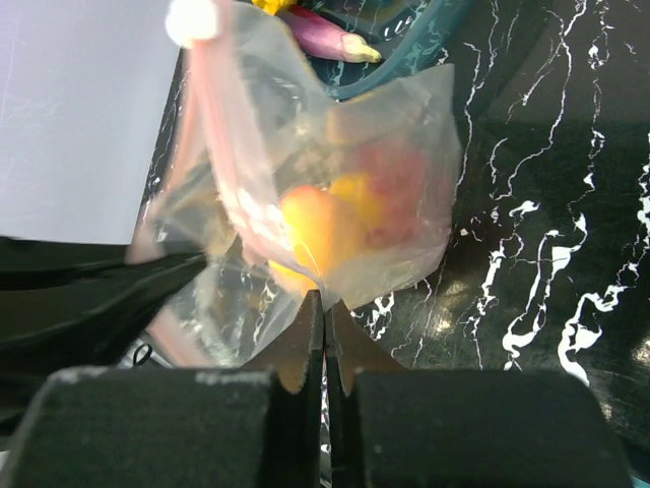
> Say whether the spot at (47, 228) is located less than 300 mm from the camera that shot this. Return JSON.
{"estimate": false}
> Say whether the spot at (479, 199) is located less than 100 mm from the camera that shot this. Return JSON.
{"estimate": false}
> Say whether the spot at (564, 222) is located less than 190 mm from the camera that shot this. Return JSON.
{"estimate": false}
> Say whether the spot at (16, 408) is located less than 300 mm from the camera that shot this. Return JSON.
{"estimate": true}
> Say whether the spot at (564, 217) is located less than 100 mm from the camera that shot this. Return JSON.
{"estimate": false}
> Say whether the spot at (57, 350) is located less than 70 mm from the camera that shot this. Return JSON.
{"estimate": false}
